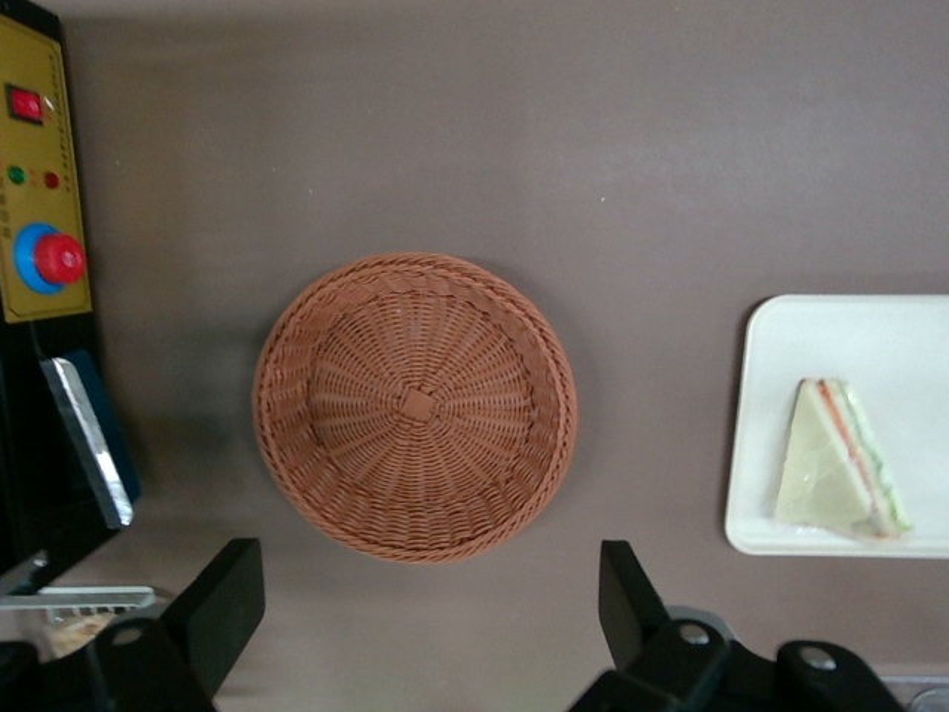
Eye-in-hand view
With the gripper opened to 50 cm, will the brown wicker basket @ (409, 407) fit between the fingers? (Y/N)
Y
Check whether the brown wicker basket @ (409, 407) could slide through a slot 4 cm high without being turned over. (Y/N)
N
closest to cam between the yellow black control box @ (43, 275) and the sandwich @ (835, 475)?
Measured from the camera, the closer of the yellow black control box @ (43, 275) and the sandwich @ (835, 475) is the yellow black control box.
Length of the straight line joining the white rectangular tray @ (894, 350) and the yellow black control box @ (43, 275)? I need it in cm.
As the crow flies, the white rectangular tray @ (894, 350) to the yellow black control box @ (43, 275) is 76.0 cm.
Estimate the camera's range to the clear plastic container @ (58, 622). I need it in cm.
The clear plastic container @ (58, 622) has a depth from the camera of 61.9 cm.
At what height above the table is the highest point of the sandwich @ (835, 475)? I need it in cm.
The top of the sandwich @ (835, 475) is 3.4 cm above the table.
